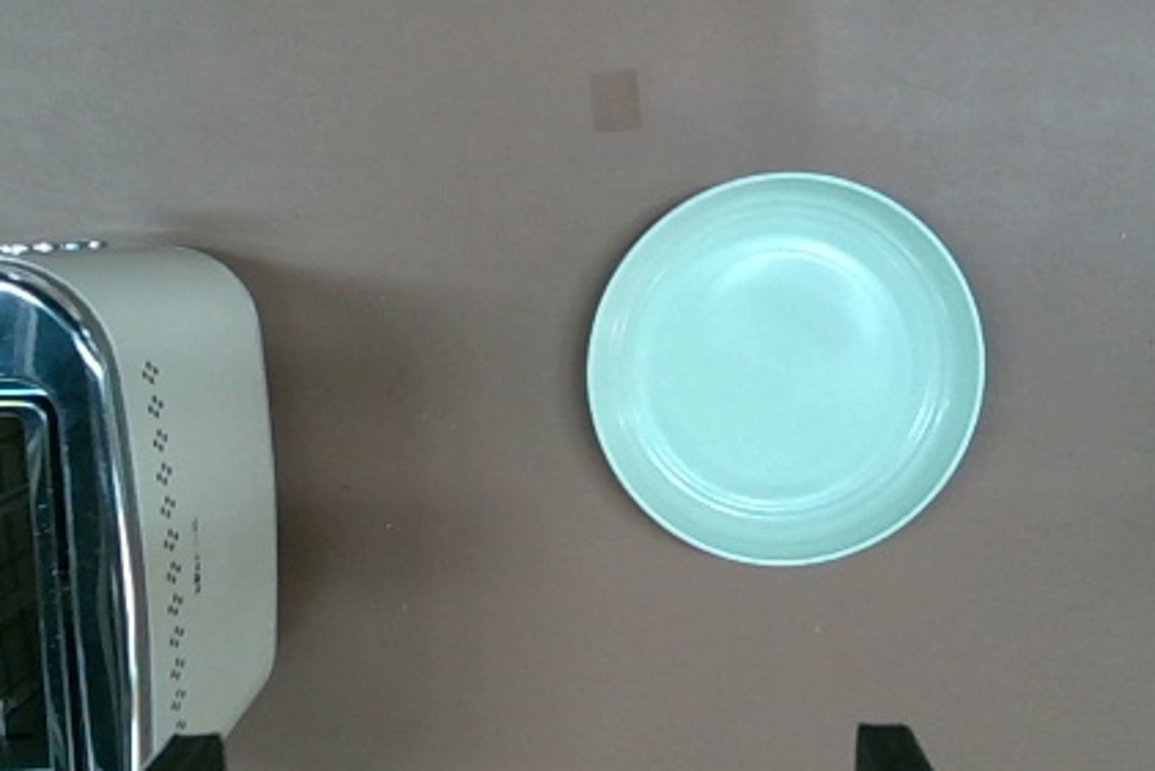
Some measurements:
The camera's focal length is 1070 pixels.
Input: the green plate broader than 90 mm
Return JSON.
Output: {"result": true}
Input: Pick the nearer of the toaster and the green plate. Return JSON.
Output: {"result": "toaster"}
